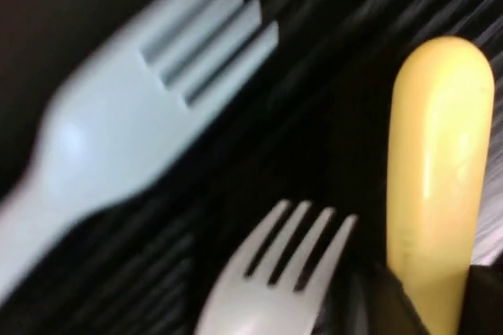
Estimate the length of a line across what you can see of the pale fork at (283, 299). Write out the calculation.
Physical span ≈ 2.5 cm
Endpoints: (221, 275), (318, 313)
Apparent span = sqrt((318 - 221)^2 + (313 - 275)^2) = 104 px
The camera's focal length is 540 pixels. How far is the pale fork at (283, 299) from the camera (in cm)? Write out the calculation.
Depth = focal length * physical span / apparent span = 540 * 2.5 / 104 = 13.0 cm
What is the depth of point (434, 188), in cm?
10.5
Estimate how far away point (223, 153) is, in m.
0.13
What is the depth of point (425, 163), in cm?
10.5
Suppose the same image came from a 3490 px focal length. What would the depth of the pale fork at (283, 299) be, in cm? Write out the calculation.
Depth = focal length * physical span / apparent span = 3490 * 2.5 / 104 = 83.9 cm
